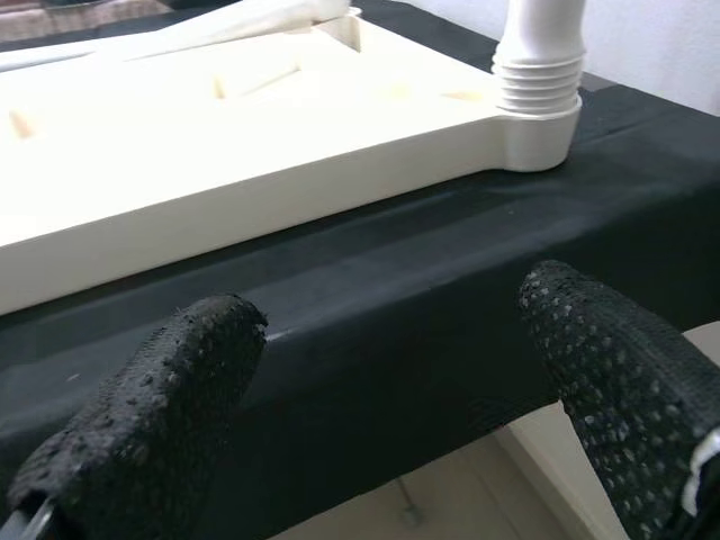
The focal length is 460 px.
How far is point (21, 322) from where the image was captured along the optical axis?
201 mm

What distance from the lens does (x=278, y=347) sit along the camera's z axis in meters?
0.180

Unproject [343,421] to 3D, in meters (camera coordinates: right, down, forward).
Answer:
(-0.008, 0.066, 0.199)

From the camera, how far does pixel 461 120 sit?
24.7cm

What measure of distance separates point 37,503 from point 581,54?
0.888ft

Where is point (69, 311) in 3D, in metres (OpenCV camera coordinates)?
(-0.132, 0.019, 0.203)

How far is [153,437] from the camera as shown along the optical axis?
6.0cm

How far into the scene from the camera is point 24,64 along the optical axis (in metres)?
0.387

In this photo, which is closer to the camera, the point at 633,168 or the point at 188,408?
the point at 188,408

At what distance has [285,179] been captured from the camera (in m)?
0.226

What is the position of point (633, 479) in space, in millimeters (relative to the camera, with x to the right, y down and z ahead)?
(40, 31, 67)

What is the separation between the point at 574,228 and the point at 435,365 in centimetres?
9.4

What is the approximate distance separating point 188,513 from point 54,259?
0.183m

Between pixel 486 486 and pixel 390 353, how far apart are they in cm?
72.6

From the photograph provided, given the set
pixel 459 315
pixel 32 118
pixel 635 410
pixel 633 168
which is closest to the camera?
pixel 635 410

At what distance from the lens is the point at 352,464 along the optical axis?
21.0 cm

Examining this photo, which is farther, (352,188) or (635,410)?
(352,188)

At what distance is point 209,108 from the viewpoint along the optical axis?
363 mm

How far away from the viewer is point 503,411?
0.235 metres

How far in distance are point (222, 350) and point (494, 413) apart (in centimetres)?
18.8

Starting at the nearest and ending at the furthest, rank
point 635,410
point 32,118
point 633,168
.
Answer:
point 635,410 < point 633,168 < point 32,118

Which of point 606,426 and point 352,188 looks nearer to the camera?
point 606,426

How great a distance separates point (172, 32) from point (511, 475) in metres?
0.827
